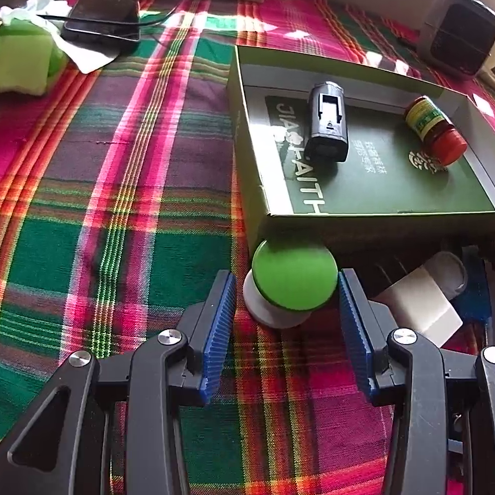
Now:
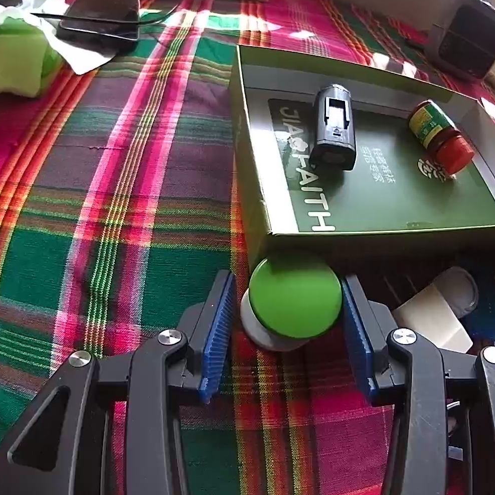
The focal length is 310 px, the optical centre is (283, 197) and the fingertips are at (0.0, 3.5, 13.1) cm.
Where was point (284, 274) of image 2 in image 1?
[282, 253]
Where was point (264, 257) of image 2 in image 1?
[263, 238]
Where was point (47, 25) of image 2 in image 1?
[52, 26]
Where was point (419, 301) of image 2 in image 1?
[409, 282]
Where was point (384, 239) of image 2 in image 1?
[376, 223]
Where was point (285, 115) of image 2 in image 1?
[281, 111]
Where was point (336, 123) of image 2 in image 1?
[329, 117]
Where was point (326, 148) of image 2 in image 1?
[320, 141]
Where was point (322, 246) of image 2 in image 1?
[318, 228]
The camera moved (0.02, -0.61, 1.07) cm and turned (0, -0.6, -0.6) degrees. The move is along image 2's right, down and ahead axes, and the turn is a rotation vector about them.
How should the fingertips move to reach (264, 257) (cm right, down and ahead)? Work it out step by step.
In image 1: (263, 238)
Lens distortion: small
With the camera's turn undone = (263, 238) rotated by (0, 0.6, 0.6) degrees = (266, 238)
Parallax in y = 238 - 257 = -19 px
Pixels from centre = 238 - 197 = 41 px
Depth = (focal length * move down - pixels from centre * move ahead) / parallax = (310 * (-0.61) - 41 * 1.07) / (-19) = (-189.1 - 43.87) / (-19) = -232.97 / (-19) = 12.3 cm
Right of the camera = (x - centre x) * depth / focal length = (264 - 283) * 12.3 / 310 = -0.8 cm
Down from the camera = (y - centre y) * depth / focal length = (257 - 197) * 12.3 / 310 = 2.4 cm
Offset = (right, down, depth) - fingertips = (-0.8, 2.4, 12.3) - (0.0, 3.5, 13.1) = (-0.8, -1.1, -0.8) cm
Between the fingers? maybe
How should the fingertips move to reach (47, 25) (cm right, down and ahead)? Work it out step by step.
In image 1: (52, 26)
Lens distortion: too large to triangulate
Depth by eye: about 15.1 cm
Right of the camera: about -17.4 cm
Down from the camera: about -12.7 cm
Offset = (right, down, depth) - fingertips = (-17.4, -12.7, 15.1) - (0.0, 3.5, 13.1) = (-17.4, -16.2, 2.0) cm
Between the fingers? no
